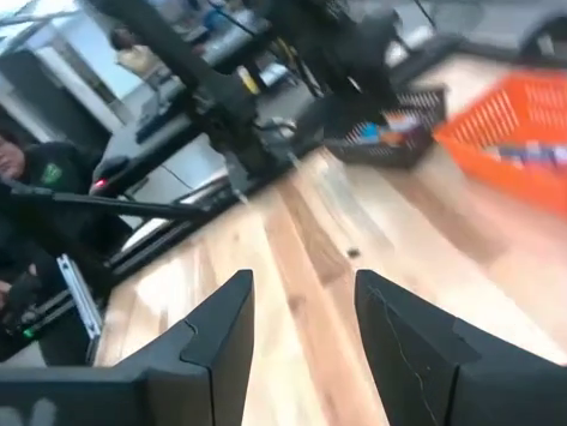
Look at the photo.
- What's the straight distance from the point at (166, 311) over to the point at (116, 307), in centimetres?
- I get 14.1 centimetres.
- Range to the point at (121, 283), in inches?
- That's 27.3 inches.
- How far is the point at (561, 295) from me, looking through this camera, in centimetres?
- That's 28.9 centimetres.
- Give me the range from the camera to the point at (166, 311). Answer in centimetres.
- I'd estimate 55.5 centimetres.
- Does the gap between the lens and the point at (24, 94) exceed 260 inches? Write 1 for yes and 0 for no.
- 0
